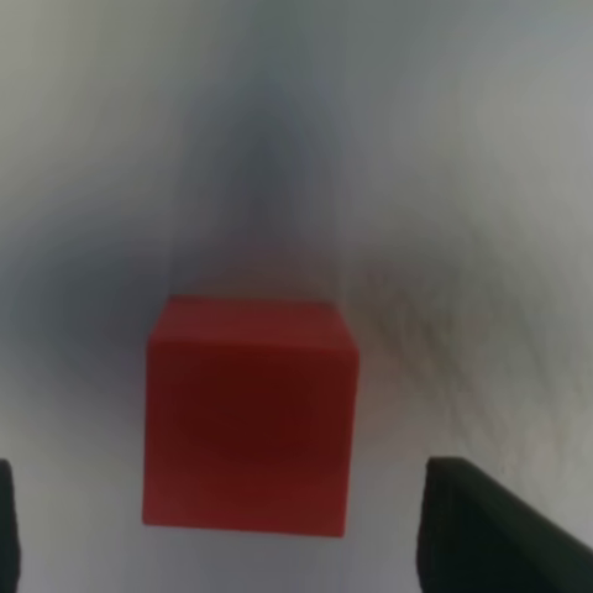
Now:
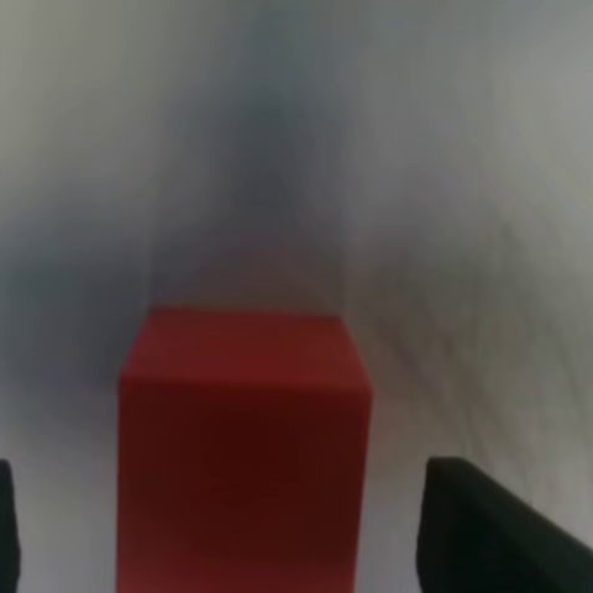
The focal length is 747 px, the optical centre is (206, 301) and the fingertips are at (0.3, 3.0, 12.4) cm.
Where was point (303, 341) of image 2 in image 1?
[302, 321]
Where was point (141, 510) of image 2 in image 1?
[164, 455]
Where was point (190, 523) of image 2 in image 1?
[206, 466]
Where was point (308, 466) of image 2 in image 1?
[305, 418]
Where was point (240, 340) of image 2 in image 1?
[248, 319]
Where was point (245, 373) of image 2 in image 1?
[253, 340]
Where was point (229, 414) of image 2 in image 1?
[240, 373]
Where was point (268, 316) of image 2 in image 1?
[272, 305]
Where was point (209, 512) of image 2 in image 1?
[222, 457]
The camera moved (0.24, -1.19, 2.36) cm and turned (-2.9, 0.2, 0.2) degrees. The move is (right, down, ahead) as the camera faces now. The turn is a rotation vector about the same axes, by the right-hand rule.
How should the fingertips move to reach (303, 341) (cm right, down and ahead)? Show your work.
In image 1: (302, 321)
Lens distortion: small
Without the rotation = (302, 321) rotated by (2.9, -0.2, -0.2) degrees = (299, 283)
Disparity in y = 283 - 341 = -58 px
Pixels from centre = 283 - 301 = -18 px
Depth = (focal length * move down - pixels from centre * move ahead) / disparity = (747 * (-1.19) - (-18) * 2.36) / (-58) = (-888.93 - (-42.48)) / (-58) = -846.45 / (-58) = 14.6 cm
Right of the camera = (x - centre x) * depth / focal length = (303 - 206) * 14.6 / 747 = 1.9 cm
Down from the camera = (y - centre y) * depth / focal length = (341 - 301) * 14.6 / 747 = 0.8 cm
From the fingertips = (right, down, depth) - fingertips = (1.9, 0.8, 14.6) - (0.3, 3.0, 12.4) = (1.6, -2.2, 2.2) cm
Between the fingers? no
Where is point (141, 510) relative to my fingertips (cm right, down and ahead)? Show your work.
In image 1: (164, 455)
Lens distortion: small
Without the rotation = (164, 455) rotated by (2.9, -0.2, -0.2) degrees = (162, 416)
Disparity in y = 416 - 510 = -94 px
Pixels from centre = 416 - 301 = 115 px
Depth = (focal length * move down - pixels from centre * move ahead) / disparity = (747 * (-1.19) - 115 * 2.36) / (-94) = (-888.93 - 271.4) / (-94) = -1160.33 / (-94) = 12.3 cm
Right of the camera = (x - centre x) * depth / focal length = (141 - 206) * 12.3 / 747 = -1.1 cm
Down from the camera = (y - centre y) * depth / focal length = (510 - 301) * 12.3 / 747 = 3.4 cm
From the fingertips = (right, down, depth) - fingertips = (-1.1, 3.4, 12.3) - (0.3, 3.0, 12.4) = (-1.4, 0.4, -0.1) cm
Between the fingers? yes
